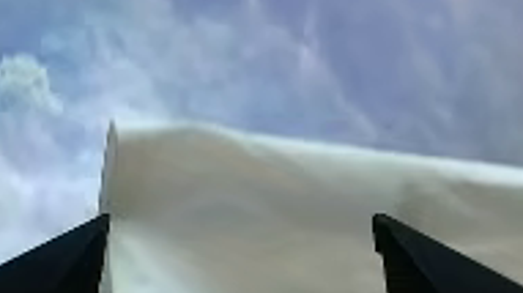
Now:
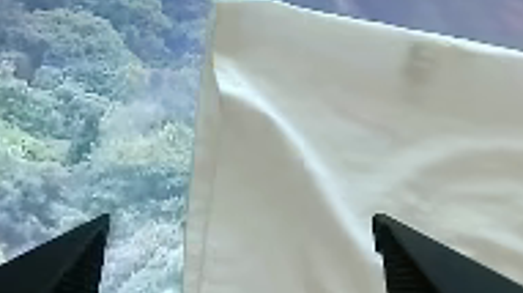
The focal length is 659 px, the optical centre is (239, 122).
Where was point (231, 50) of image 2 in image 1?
[139, 209]
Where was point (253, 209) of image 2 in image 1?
out of view
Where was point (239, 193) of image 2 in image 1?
out of view
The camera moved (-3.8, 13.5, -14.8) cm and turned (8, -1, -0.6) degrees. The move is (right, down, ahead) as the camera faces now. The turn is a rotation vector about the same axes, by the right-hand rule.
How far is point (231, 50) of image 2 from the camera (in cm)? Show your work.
Match in image 1: (139, 209)
Lens distortion: small
Corrected for the turn = (139, 209) rotated by (-8, 1, 0.6) degrees = (147, 304)
Parallax in y = 304 - 50 = 254 px
Pixels from centre = 304 - 122 = 182 px
Depth = (focal length * move down - pixels from centre * move ahead) / parallax = (659 * 13.5 - 182 * (-14.8)) / 254 = (8896.5 - (-2693.6)) / 254 = 11590.1 / 254 = 45.6 cm
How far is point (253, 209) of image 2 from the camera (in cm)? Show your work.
Match in image 1: out of view, so can't triangulate
Depth by eye: about 42.1 cm
